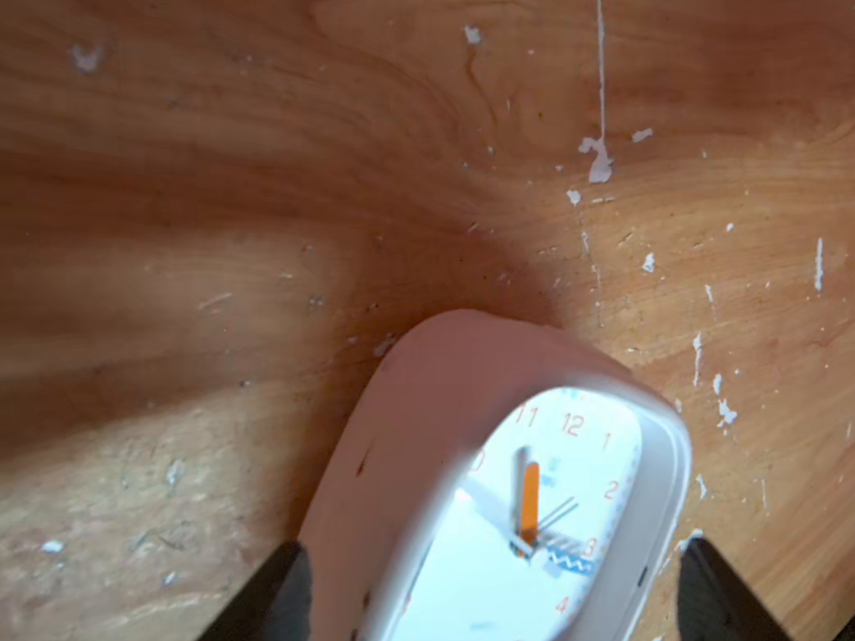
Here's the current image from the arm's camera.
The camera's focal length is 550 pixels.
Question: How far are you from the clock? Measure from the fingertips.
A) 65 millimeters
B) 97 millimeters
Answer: A

